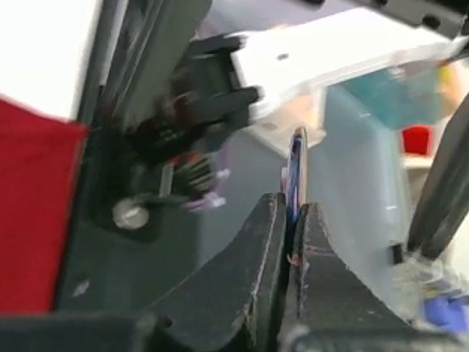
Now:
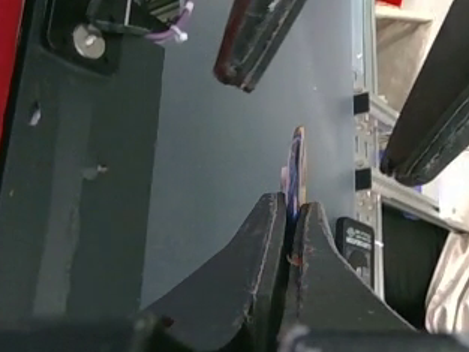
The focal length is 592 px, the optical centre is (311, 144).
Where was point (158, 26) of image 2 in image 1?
[195, 194]
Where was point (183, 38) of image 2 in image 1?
[219, 203]
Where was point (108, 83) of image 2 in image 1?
[149, 250]
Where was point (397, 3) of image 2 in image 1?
[425, 153]
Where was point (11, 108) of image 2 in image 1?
[61, 280]
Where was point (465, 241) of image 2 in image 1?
out of view
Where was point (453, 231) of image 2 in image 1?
out of view
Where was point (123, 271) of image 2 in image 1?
out of view
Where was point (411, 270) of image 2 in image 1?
out of view
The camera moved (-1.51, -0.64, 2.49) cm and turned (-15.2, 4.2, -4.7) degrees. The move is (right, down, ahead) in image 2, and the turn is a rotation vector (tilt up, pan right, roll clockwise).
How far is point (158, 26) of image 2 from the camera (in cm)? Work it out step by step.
In image 1: (195, 194)
Lens distortion: small
Corrected for the turn = (195, 194) rotated by (15.2, -4.2, 4.7) degrees = (150, 23)
Parallax in x = 150 - 158 = -8 px, too small to triangulate
Depth: about 55.6 cm
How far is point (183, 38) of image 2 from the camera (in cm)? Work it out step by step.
In image 1: (219, 203)
Lens distortion: small
Corrected for the turn = (219, 203) rotated by (15.2, -4.2, 4.7) degrees = (174, 35)
Parallax in x = 174 - 183 = -9 px, too small to triangulate
Depth: about 58.9 cm
